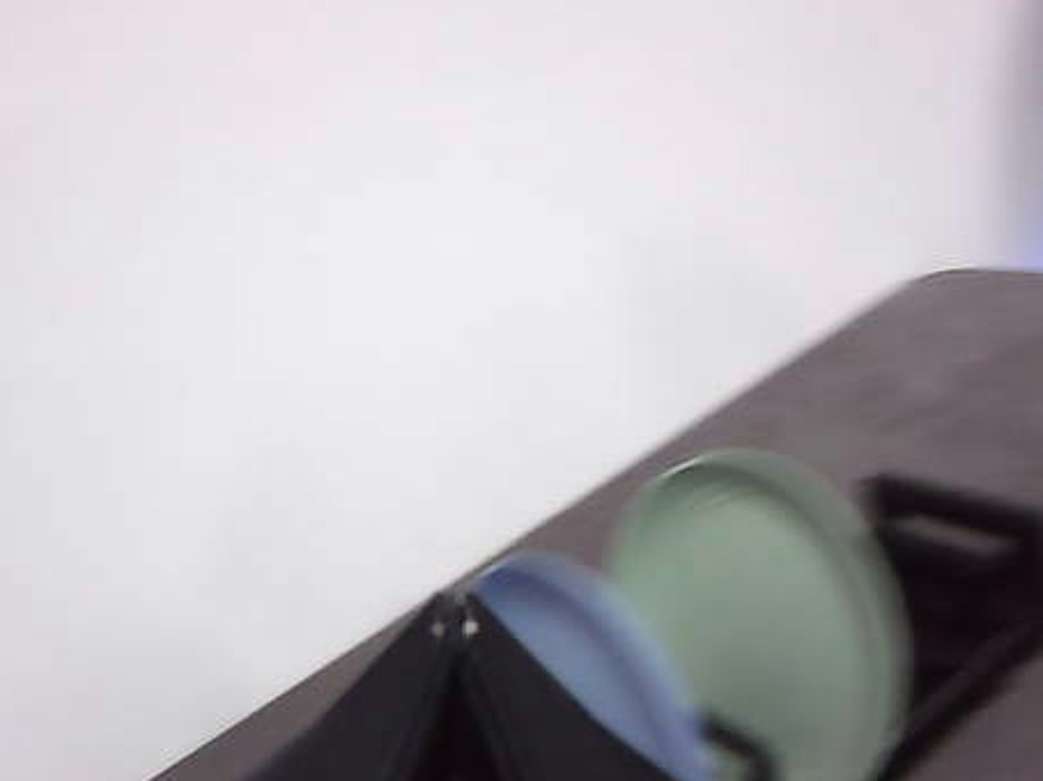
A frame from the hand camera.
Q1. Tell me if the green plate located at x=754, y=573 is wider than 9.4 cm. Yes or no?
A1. yes

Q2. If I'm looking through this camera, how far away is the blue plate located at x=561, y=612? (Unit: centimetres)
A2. 50.6

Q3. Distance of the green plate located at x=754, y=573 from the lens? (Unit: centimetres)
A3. 56.5

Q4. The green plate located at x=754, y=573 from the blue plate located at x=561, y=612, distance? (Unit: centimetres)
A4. 12.5

